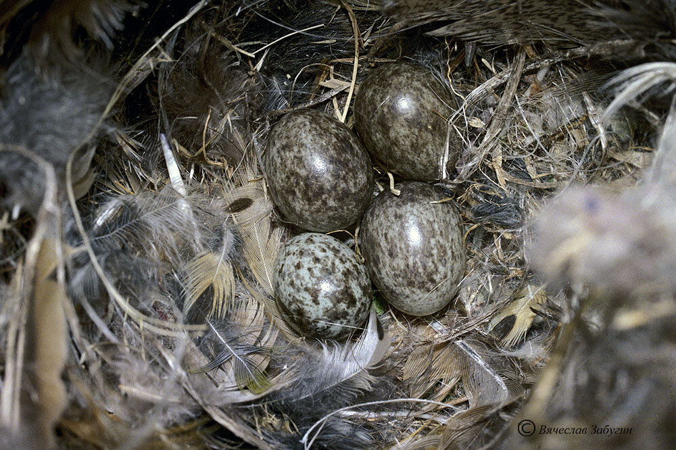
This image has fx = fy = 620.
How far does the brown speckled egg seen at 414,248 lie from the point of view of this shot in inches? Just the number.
3.6
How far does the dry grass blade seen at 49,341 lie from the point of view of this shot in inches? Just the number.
2.7
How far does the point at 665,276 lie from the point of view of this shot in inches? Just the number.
2.6
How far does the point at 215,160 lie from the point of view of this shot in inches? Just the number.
4.0
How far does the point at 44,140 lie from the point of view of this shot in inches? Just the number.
2.9
